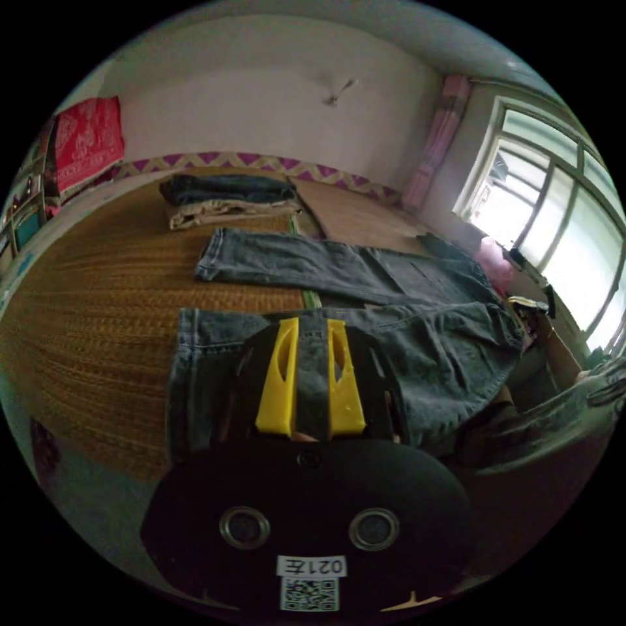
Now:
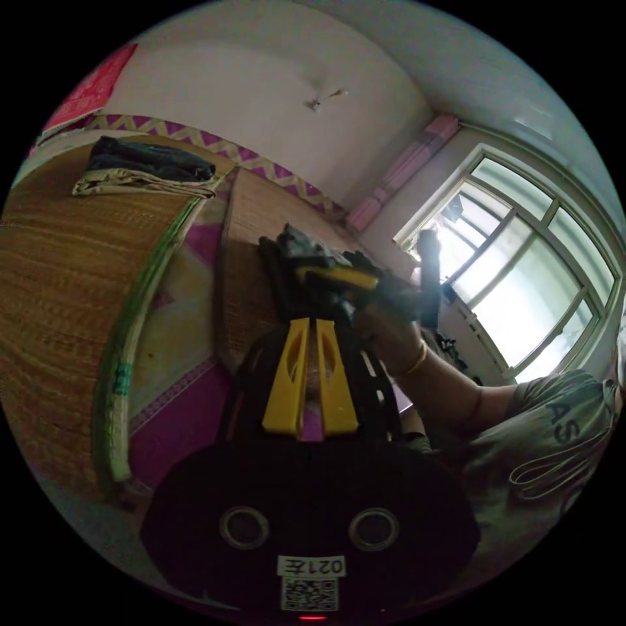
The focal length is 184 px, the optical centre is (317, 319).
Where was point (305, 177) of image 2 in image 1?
[350, 170]
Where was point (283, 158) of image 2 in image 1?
[324, 158]
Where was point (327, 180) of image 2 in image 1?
[371, 168]
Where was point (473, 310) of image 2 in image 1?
[543, 274]
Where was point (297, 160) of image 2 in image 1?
[337, 156]
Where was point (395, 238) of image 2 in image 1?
[454, 209]
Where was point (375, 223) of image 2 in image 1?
[430, 199]
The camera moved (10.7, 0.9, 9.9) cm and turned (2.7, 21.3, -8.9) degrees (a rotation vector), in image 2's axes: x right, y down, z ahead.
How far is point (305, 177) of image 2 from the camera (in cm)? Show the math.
Match in image 1: (350, 170)
Lens distortion: too large to triangulate
Estimated depth: about 163.8 cm
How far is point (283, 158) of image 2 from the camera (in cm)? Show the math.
Match in image 1: (324, 158)
Lens distortion: too large to triangulate
Estimated depth: about 141.7 cm
